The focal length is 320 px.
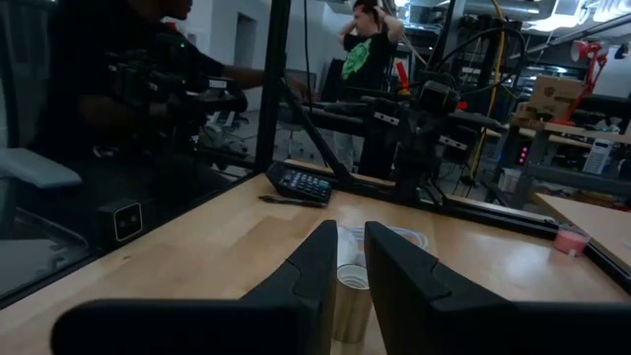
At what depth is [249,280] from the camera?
39.3 cm

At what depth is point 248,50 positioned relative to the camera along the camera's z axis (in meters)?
4.76

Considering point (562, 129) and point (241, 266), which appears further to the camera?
point (562, 129)

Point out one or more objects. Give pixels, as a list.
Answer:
- person [366, 68]

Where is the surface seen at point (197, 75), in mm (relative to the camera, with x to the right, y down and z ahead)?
(-310, -267, 834)

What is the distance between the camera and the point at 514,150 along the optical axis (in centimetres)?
274.7

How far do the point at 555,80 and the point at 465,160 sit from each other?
207.3 cm

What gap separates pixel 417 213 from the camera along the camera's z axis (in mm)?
697

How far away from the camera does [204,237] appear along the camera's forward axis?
0.47m

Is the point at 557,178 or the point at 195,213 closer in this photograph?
the point at 195,213

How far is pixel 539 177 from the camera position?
2.21 meters

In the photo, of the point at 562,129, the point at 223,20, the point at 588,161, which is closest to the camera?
the point at 562,129

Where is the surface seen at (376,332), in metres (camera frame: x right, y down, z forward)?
(0.061, 0.158, 0.326)

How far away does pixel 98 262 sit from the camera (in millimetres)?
378

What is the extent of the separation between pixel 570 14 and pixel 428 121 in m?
4.48

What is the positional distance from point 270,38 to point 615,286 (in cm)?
79.5

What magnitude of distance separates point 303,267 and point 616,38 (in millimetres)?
4586

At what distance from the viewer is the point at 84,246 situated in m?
0.41
